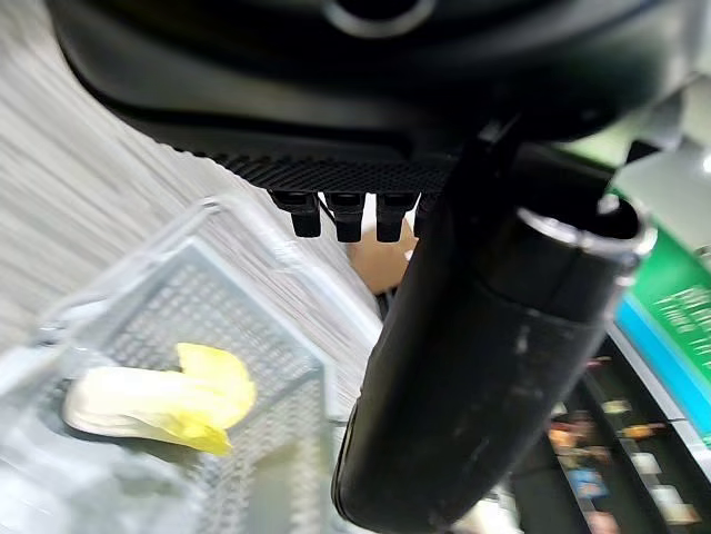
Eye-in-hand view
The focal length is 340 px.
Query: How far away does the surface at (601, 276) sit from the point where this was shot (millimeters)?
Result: about 47mm
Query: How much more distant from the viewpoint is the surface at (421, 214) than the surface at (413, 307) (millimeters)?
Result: about 61mm
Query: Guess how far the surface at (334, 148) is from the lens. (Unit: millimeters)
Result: about 61mm
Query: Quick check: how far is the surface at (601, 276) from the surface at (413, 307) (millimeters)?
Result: about 30mm
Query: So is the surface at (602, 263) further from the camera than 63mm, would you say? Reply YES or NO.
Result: NO
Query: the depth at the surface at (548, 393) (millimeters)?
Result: about 60mm
